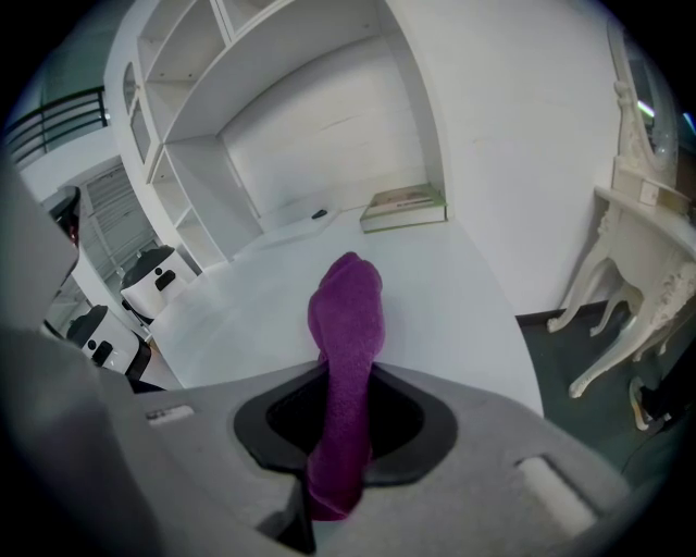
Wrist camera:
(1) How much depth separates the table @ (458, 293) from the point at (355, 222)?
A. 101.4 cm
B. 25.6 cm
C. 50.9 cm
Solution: B. 25.6 cm
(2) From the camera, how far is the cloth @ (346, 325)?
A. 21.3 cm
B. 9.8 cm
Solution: B. 9.8 cm
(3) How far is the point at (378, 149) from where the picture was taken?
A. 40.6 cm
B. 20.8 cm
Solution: A. 40.6 cm
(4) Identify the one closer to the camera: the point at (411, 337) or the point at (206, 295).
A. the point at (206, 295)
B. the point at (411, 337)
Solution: B. the point at (411, 337)
